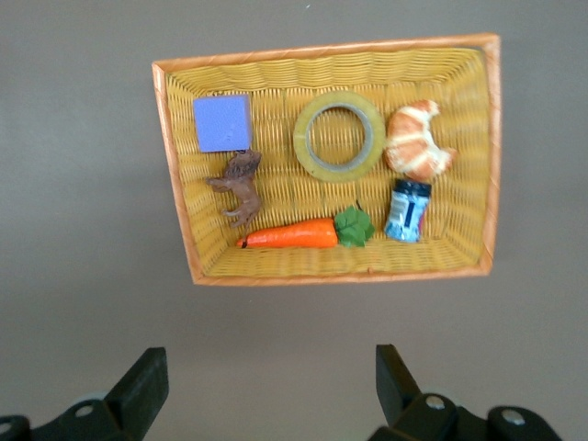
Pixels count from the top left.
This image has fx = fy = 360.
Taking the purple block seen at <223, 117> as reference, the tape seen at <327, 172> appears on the right side in the photo.
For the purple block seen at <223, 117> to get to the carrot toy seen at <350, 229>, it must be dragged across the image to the right.
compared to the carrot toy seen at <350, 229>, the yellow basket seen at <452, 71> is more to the right in this shot.
